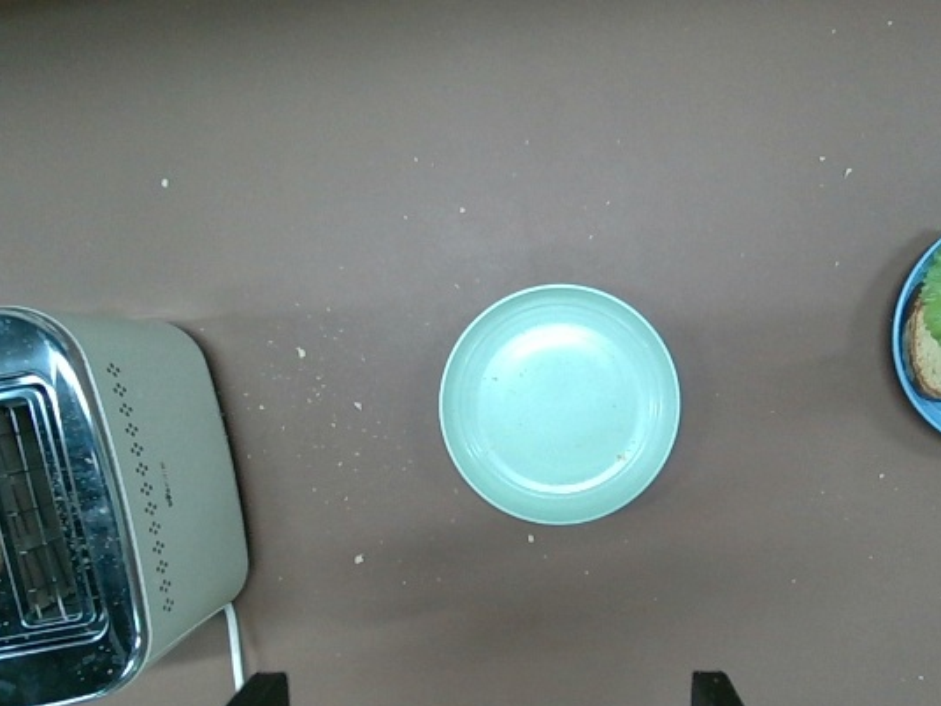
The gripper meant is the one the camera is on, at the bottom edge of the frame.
range to the toaster from gripper tips = 13.8 inches
